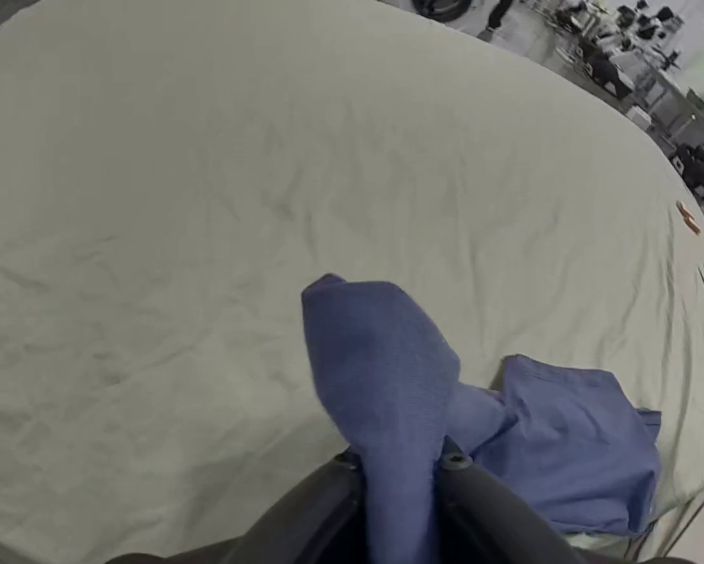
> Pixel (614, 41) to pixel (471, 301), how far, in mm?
About 5799 mm apart.
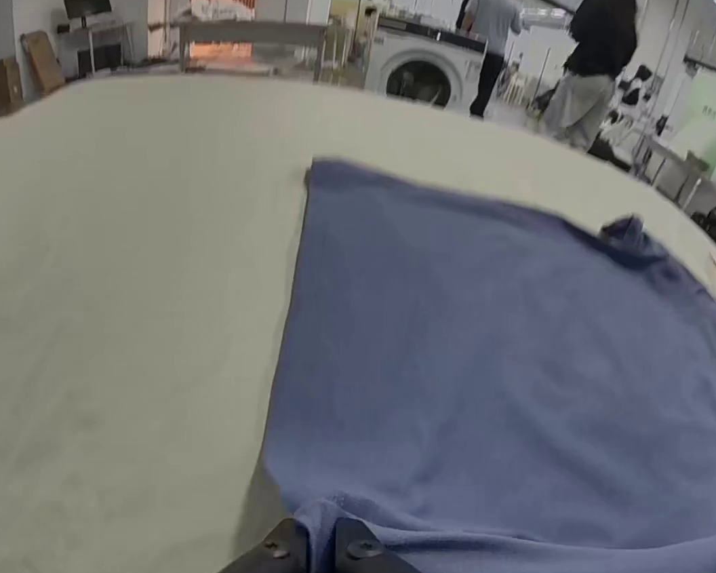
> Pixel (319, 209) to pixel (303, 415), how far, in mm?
About 228 mm apart.
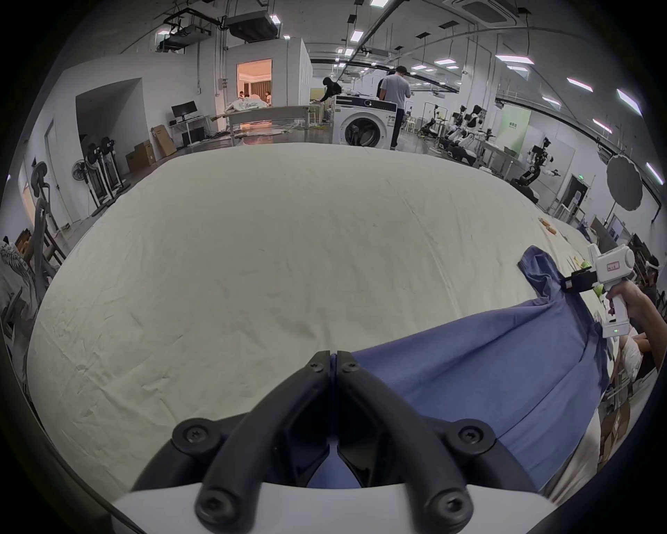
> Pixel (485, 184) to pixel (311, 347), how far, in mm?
About 975 mm apart.
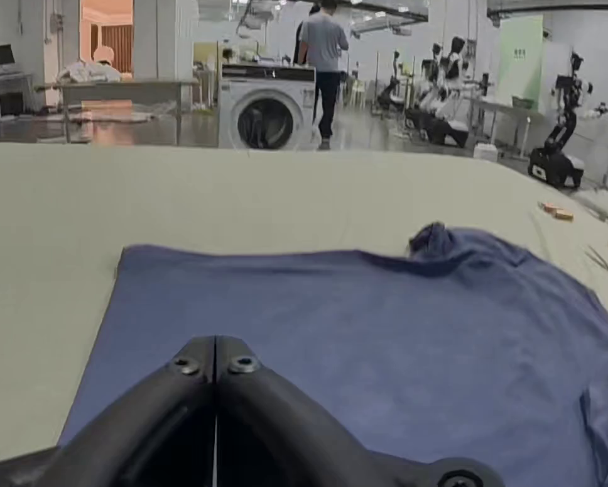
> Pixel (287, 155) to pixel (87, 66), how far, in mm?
About 1617 mm apart.
